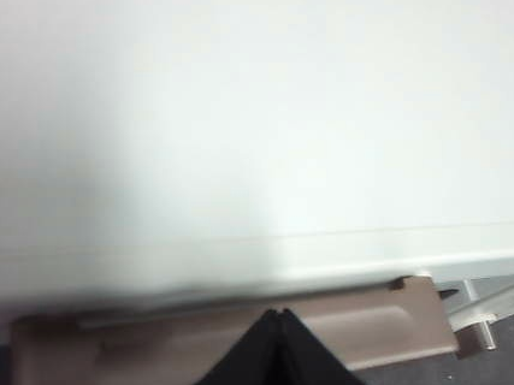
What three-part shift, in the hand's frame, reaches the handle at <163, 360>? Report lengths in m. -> left: 0.032 m, down: 0.017 m and forward: 0.019 m
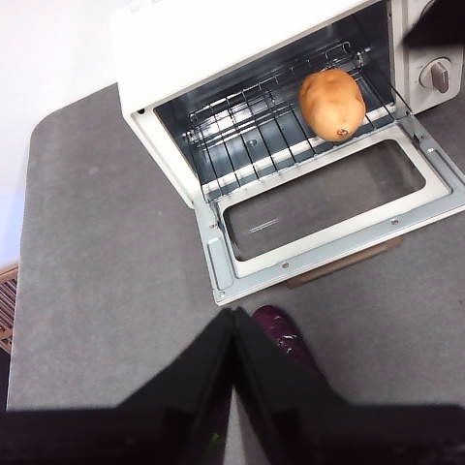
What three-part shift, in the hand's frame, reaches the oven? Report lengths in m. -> left: 0.028 m, up: 0.109 m and forward: 0.408 m
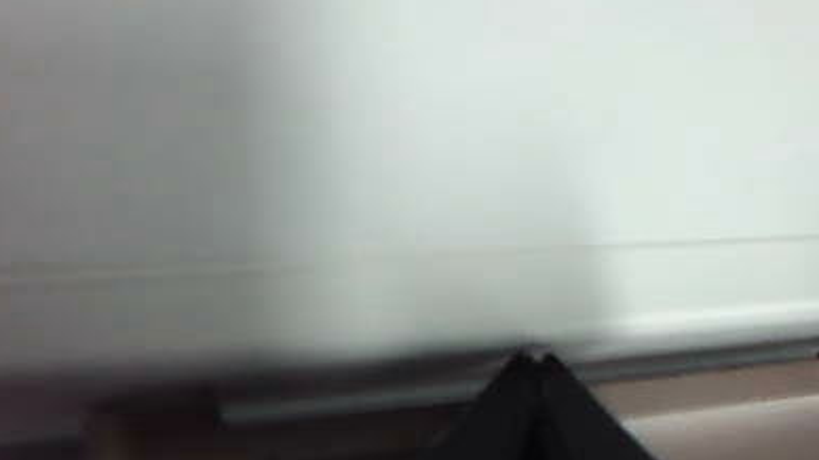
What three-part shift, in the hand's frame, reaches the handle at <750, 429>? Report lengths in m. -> right: 0.033 m, down: 0.017 m and forward: 0.024 m
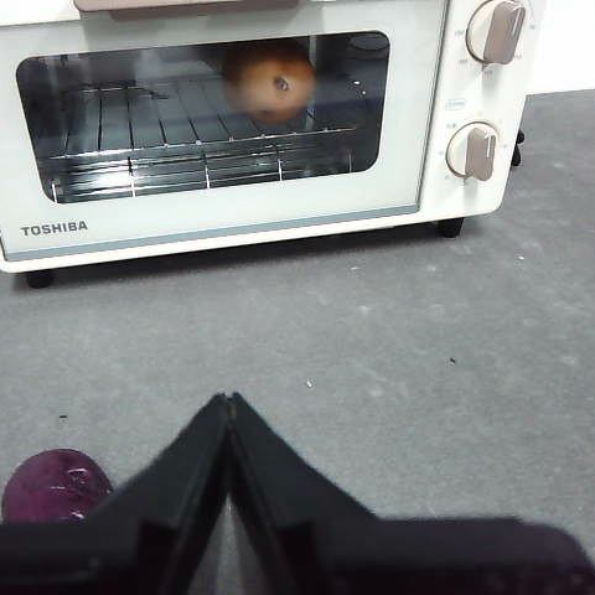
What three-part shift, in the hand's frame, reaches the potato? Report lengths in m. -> right: 0.025 m, up: 0.075 m and forward: 0.265 m
